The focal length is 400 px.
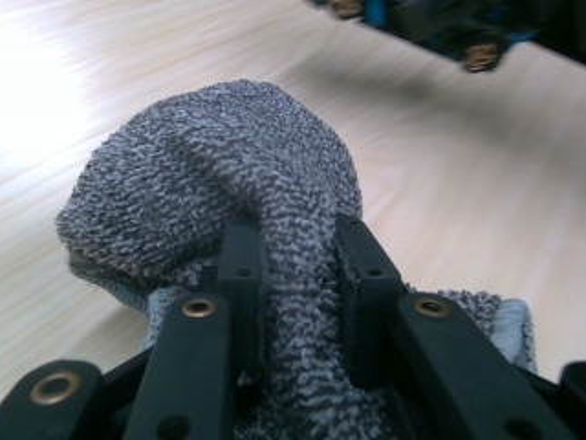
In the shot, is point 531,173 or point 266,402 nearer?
point 266,402

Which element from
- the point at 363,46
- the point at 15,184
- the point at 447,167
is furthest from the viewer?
the point at 363,46

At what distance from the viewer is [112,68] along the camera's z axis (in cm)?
25.7

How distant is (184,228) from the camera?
95mm

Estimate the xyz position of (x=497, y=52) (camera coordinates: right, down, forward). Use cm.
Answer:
(12.1, -10.0, 24.9)

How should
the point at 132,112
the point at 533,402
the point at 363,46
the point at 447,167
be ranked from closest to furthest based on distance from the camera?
the point at 533,402, the point at 132,112, the point at 447,167, the point at 363,46

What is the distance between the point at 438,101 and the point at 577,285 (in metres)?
0.163

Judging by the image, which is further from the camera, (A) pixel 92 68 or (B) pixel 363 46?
(B) pixel 363 46

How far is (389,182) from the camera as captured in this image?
0.246 metres

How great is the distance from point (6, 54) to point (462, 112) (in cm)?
32.7

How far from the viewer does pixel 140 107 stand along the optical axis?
0.239m

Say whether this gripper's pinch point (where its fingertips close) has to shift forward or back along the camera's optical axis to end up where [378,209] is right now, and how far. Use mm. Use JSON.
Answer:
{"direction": "forward", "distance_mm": 115}

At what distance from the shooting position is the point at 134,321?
156 mm

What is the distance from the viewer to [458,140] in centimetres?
29.2

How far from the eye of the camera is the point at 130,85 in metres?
0.250

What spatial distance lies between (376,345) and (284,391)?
1.8cm

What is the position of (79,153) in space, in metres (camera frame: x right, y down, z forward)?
(-0.115, -0.036, 0.204)

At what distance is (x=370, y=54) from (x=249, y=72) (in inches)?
4.68

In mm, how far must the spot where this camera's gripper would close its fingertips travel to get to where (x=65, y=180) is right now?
140

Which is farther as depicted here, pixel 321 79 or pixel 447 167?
pixel 321 79

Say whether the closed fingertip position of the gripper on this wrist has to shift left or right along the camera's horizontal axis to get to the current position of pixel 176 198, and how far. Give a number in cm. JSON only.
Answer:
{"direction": "left", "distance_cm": 2.7}

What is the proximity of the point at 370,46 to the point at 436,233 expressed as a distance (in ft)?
0.681

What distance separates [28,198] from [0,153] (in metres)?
0.037

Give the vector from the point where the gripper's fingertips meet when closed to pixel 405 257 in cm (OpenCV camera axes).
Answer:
(5.9, 1.2, 9.7)

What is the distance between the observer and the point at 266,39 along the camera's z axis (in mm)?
327

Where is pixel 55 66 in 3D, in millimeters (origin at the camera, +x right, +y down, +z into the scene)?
(-155, -100, 245)

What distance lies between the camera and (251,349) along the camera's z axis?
0.071m
